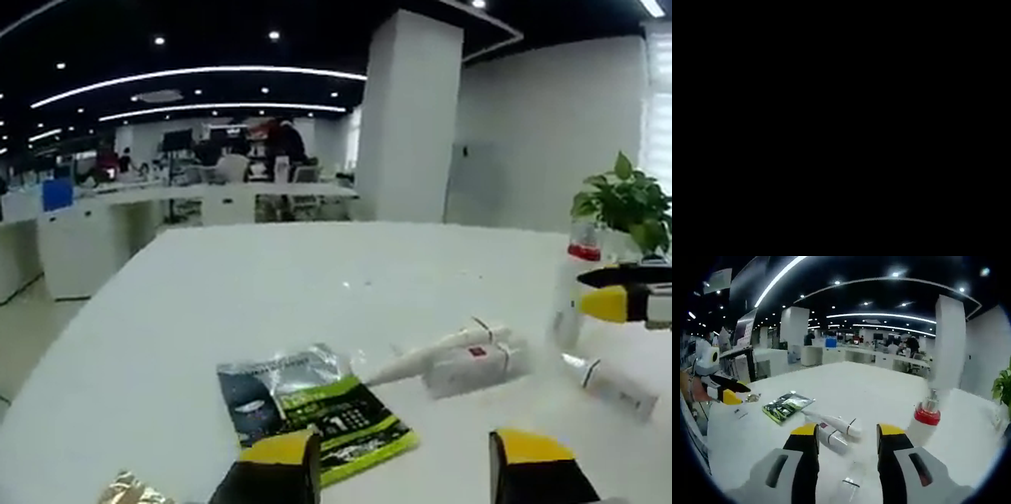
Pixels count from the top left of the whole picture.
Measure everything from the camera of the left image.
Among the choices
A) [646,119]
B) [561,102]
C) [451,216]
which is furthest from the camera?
[451,216]

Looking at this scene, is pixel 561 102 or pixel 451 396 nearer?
pixel 451 396

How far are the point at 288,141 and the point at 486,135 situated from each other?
2.217 m

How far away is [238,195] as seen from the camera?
2.269m

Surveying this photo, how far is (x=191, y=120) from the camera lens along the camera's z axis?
5.466 m

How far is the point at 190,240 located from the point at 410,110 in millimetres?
2473

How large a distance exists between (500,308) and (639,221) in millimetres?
677

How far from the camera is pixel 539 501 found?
0.050 metres

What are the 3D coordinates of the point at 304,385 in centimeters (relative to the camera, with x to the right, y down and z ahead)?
(-3.1, 11.5, 26.6)

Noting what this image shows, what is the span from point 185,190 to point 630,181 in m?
2.665

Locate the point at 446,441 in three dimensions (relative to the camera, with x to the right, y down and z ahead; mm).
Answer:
(78, 140, 200)

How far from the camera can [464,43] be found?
9.831ft

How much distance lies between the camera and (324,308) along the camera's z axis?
1.420 feet

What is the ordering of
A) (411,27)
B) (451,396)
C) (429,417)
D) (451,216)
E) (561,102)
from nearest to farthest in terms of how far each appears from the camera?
(429,417)
(451,396)
(561,102)
(411,27)
(451,216)

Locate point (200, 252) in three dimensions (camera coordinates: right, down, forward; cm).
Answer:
(-30.6, -0.4, 68.5)

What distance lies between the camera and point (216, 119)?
555.5 centimetres

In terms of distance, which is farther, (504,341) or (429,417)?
(504,341)

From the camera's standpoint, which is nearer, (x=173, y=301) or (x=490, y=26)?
(x=173, y=301)

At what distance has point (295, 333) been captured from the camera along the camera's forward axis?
0.362m

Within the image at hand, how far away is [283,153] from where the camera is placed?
3.462m

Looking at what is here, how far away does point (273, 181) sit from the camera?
338.4cm

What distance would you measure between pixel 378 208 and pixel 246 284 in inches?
98.25

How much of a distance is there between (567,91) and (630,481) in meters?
3.112
